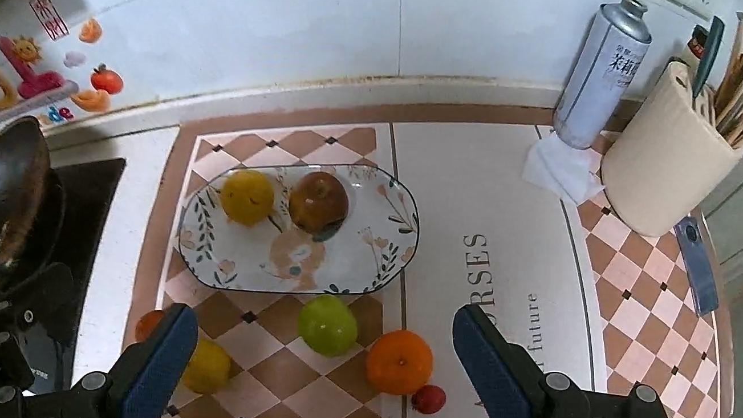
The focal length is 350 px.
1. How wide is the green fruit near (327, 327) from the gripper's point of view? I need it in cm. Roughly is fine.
Roughly 5 centimetres.
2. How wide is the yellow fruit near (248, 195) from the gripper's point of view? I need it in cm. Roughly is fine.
Roughly 6 centimetres.
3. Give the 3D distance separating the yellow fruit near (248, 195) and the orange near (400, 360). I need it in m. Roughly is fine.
Roughly 0.23 metres.
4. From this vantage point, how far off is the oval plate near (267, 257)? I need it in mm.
Roughly 400 millimetres.
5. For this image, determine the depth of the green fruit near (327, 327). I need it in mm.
Roughly 314 millimetres.
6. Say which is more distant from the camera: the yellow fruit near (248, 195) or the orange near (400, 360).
The yellow fruit.
